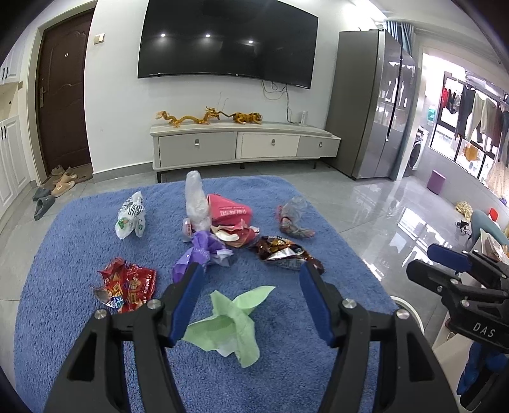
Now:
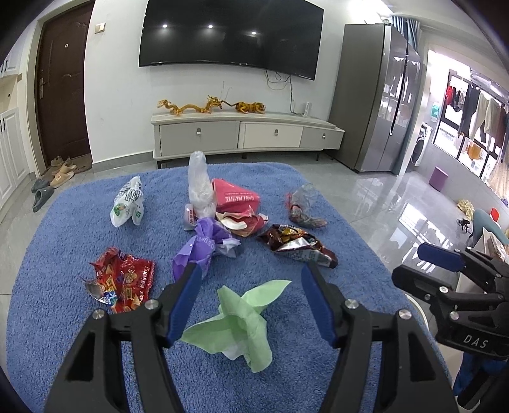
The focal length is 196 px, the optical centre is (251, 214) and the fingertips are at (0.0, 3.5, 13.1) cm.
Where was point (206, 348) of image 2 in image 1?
[201, 346]
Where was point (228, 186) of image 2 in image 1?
[222, 201]
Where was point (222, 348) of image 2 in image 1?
[215, 346]
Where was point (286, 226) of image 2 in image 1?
[274, 237]
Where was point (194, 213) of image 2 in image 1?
[191, 226]
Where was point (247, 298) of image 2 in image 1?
[237, 302]
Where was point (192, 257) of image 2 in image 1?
[190, 266]
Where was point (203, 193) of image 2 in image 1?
[199, 208]
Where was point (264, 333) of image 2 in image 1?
[252, 332]
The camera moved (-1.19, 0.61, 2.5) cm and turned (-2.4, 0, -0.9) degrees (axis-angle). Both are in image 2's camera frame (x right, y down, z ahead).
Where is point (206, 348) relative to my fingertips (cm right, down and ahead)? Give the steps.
In image 1: (201, 346)
Lens distortion: too large to triangulate
Estimated depth ≈ 13.7 cm
Right of the camera ≈ -4.0 cm
Down from the camera ≈ 11.7 cm
Offset = (right, down, depth) - fingertips = (-4.0, 11.7, 13.7) - (0.0, 3.5, 13.1) = (-4.0, 8.2, 0.6) cm
Between the fingers? no
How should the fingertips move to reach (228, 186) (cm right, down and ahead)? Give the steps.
In image 1: (222, 201)
Lens distortion: small
Without the rotation = (222, 201) rotated by (2.4, 0, 0.9) degrees = (222, 192)
Disparity in x = 222 - 228 = -6 px, too small to triangulate
Estimated depth ≈ 27.6 cm
Right of the camera ≈ -3.4 cm
Down from the camera ≈ -4.0 cm
Offset = (right, down, depth) - fingertips = (-3.4, -4.0, 27.6) - (0.0, 3.5, 13.1) = (-3.4, -7.5, 14.5) cm
Between the fingers? no
